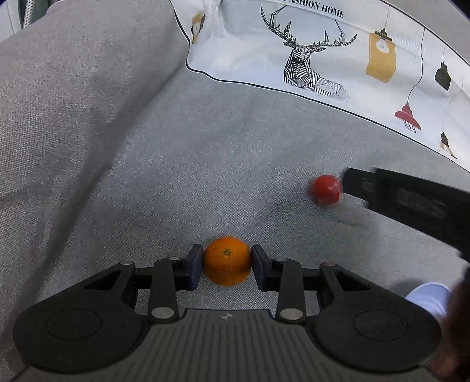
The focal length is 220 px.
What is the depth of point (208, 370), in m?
0.04
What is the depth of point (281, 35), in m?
0.33
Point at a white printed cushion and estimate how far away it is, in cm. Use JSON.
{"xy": [323, 53], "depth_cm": 31.2}
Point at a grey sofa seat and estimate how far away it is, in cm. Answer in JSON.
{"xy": [206, 164], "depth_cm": 22.0}
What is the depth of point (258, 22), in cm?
32.0
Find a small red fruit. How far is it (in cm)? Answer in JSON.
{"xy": [326, 189], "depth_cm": 19.9}
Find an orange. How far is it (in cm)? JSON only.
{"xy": [227, 261], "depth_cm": 13.2}
